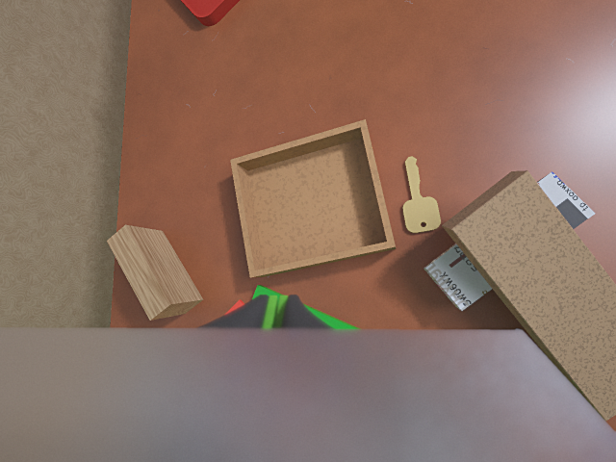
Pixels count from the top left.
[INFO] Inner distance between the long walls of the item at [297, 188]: 8.5 cm
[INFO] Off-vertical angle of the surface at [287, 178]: 90°
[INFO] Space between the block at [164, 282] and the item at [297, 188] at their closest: 5.7 cm
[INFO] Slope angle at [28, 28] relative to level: 90°
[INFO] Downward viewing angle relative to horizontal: 74°
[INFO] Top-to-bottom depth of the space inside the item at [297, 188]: 2.1 cm
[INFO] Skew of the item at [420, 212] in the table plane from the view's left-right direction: 82°
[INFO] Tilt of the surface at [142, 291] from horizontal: 0°
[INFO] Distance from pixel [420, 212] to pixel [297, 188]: 9.6 cm
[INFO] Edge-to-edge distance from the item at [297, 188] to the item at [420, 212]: 1.1 cm
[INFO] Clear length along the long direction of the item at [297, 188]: 9.9 cm
